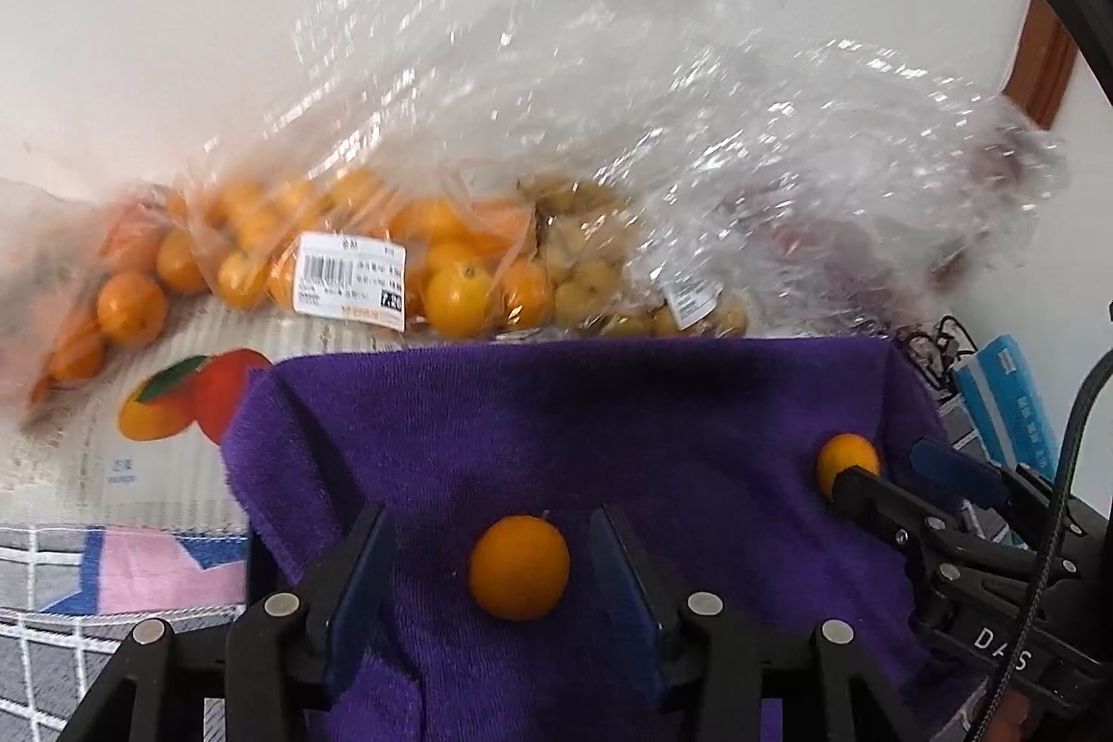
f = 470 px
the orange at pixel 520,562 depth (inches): 5.4
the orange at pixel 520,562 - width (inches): 1.2
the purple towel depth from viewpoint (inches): 4.9
